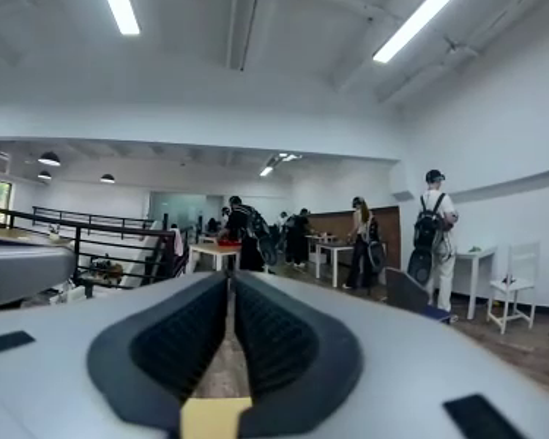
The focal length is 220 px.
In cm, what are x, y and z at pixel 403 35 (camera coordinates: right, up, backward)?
(140.6, 172.1, -162.8)

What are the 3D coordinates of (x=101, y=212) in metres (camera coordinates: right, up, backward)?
(-4.750, -0.047, -5.078)

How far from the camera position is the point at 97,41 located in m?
1.994

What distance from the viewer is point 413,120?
3405 millimetres

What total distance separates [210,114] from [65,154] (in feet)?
18.129

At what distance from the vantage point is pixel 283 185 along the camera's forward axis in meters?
6.168

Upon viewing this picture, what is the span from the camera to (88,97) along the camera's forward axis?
2.238 m

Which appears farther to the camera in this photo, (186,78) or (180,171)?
(180,171)

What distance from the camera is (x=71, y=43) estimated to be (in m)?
1.843

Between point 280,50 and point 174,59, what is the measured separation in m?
1.689

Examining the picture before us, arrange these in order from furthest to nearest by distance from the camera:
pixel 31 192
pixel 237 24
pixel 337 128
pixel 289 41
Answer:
pixel 31 192 > pixel 337 128 > pixel 289 41 > pixel 237 24

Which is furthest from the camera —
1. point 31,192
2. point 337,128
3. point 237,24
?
point 31,192

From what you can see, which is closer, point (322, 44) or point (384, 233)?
point (322, 44)

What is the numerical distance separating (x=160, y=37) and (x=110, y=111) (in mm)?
1371

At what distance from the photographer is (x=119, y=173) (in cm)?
502.0

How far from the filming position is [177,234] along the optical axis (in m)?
2.852

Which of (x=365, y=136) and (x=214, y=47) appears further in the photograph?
(x=365, y=136)

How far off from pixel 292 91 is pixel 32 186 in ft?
25.779

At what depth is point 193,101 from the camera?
273.1 centimetres

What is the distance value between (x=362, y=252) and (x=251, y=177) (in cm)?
337.2

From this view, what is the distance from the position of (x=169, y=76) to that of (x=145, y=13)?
3.282 feet

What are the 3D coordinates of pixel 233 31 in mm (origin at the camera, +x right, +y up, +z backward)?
(-453, 2400, -2144)

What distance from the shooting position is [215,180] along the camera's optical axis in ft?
18.758
